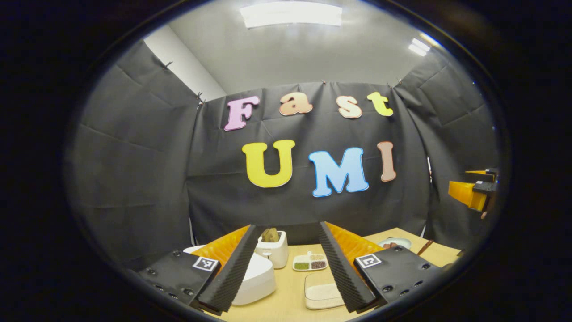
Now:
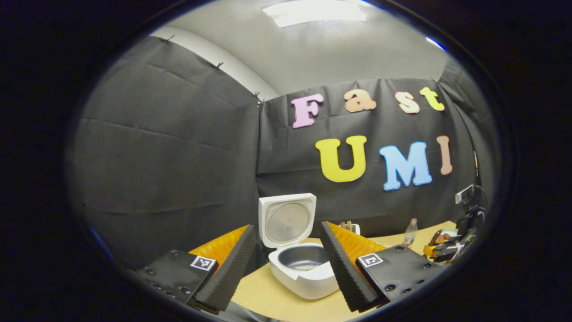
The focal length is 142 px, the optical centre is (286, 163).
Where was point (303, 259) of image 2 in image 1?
hidden
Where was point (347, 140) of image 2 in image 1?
[275, 144]
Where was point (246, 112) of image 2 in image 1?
[183, 113]
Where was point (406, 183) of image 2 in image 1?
[339, 190]
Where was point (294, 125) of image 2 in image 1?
[225, 127]
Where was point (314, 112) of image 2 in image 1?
[247, 114]
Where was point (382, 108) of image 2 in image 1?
[319, 112]
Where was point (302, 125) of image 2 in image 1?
[233, 128]
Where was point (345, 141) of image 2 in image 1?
[272, 145]
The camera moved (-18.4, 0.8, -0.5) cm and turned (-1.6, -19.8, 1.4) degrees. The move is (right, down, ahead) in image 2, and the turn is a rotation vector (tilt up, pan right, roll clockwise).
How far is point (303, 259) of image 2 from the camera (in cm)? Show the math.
Match in image 1: hidden, so can't triangulate
Depth by eye ≈ 52.4 cm
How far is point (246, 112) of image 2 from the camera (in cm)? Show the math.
Match in image 1: (183, 113)
Lens distortion: too large to triangulate
Depth by eye ≈ 123.8 cm
